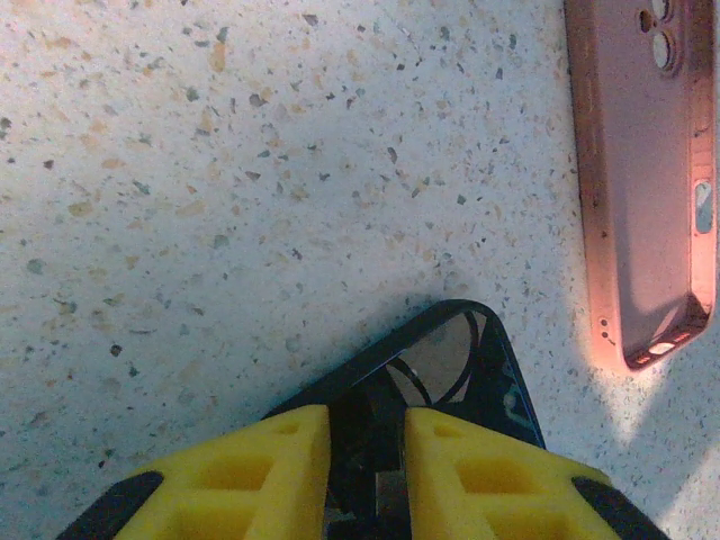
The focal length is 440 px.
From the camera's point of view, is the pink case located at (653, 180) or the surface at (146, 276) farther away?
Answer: the pink case located at (653, 180)
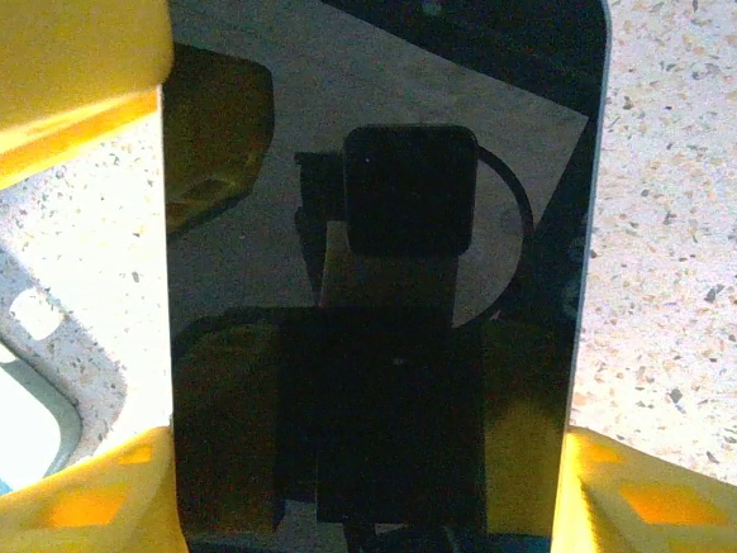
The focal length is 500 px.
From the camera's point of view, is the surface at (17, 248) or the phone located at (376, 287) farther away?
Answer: the surface at (17, 248)
